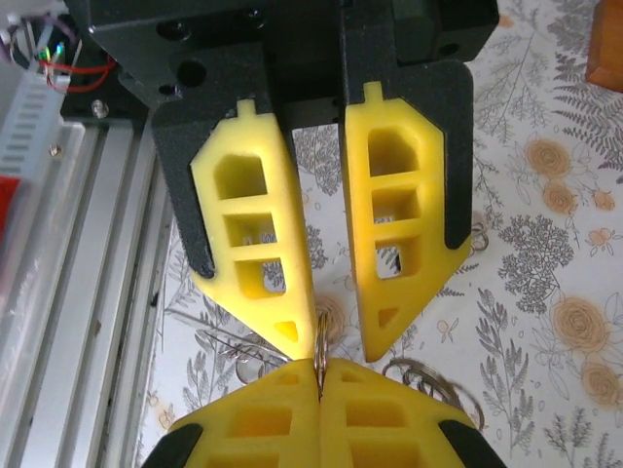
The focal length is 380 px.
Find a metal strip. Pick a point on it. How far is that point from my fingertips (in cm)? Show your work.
Where the fingertips would meet: at (319, 378), depth ≈ 9.3 cm
Metal strip: at (51, 418), depth ≈ 24.0 cm
Forward = object depth - fingertip depth = 24.0 - 9.3 = 14.7 cm
Right of the fingertips ≈ -16.9 cm
Down from the fingertips ≈ 8.2 cm
Total distance = sqrt(forward^2 + right^2 + down^2) = sqrt(14.7^2 + (-16.9)^2 + 8.2^2) = 23.9 cm
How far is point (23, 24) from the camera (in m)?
0.361
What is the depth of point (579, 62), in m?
0.388
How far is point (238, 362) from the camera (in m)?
0.258
